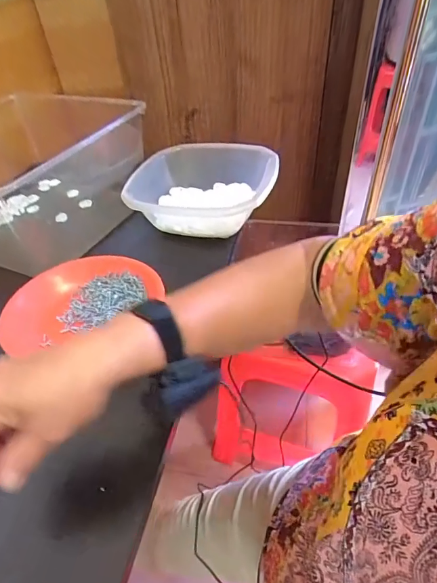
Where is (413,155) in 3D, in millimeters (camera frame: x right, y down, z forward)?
(404, -269, 860)

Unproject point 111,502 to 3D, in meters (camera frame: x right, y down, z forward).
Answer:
(-0.127, 0.252, 0.413)

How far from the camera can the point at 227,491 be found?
0.587m

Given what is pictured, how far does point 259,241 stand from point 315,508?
66.7 cm

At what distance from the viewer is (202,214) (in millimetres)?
533

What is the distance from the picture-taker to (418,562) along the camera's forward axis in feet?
0.598

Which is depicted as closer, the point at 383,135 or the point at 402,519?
the point at 402,519

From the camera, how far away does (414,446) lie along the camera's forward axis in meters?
0.214

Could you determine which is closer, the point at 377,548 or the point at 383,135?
the point at 377,548

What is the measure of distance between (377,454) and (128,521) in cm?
32.8

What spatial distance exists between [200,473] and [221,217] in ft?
2.699

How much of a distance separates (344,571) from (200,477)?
90.3 centimetres

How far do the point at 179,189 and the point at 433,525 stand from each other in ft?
1.931

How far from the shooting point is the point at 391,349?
0.289 m

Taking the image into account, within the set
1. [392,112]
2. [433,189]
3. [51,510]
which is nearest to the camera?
[51,510]

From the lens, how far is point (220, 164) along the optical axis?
0.682 m

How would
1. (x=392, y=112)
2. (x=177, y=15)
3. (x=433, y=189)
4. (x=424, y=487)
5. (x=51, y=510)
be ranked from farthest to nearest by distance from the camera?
(x=433, y=189) > (x=392, y=112) > (x=177, y=15) > (x=51, y=510) > (x=424, y=487)

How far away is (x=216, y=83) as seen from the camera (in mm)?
791

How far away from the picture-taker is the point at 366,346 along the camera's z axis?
1.017 feet

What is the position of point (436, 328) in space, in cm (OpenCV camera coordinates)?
(13.7, 2.6, 24.2)

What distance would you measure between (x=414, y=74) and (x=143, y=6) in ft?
1.549

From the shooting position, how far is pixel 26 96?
72.9 cm

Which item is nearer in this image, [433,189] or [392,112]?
[392,112]
